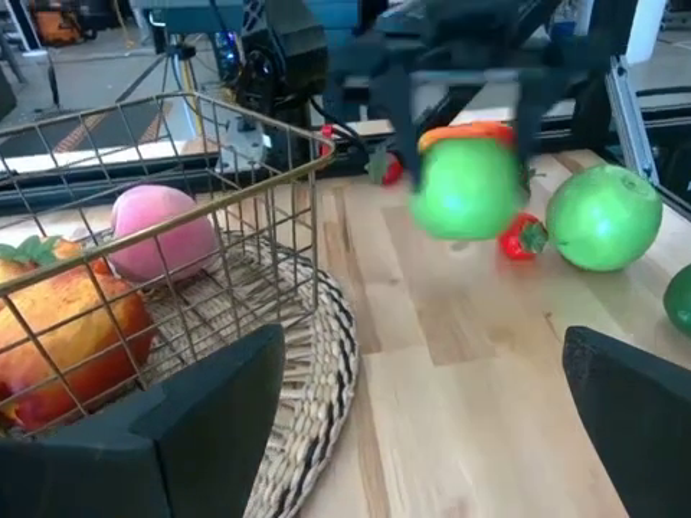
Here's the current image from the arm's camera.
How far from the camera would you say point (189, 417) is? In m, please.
0.066 m
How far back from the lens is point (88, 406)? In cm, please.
26.9 cm
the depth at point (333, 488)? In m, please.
0.240 m
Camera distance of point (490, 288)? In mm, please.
355 mm
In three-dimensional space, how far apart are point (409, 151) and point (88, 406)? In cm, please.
24.8 cm
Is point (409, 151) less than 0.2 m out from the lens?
No
